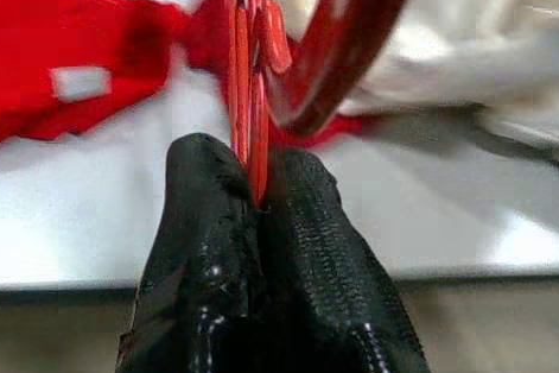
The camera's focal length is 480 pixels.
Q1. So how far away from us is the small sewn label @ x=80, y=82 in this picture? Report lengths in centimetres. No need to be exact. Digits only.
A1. 27

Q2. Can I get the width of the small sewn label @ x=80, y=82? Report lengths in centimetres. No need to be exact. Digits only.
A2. 2

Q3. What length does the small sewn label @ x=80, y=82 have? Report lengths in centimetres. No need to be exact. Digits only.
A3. 3

